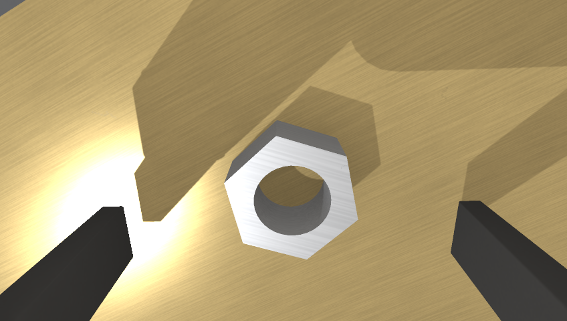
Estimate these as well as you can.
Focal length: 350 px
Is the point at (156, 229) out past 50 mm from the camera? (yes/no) Yes
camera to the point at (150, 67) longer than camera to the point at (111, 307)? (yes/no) No
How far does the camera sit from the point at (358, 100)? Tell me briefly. Measured from the camera, the point at (358, 100) is 101 mm away.
